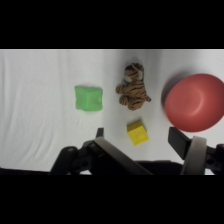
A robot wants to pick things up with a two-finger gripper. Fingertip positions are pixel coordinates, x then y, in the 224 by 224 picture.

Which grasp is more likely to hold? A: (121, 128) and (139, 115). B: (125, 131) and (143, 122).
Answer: B

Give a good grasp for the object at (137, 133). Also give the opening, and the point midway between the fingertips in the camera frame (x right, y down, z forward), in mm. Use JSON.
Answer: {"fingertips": [[127, 136], [147, 127]], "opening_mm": 78, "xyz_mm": [87, 66, 426]}

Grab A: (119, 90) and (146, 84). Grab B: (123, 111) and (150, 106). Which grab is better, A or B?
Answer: A

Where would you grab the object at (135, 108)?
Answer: [[119, 88], [147, 89]]

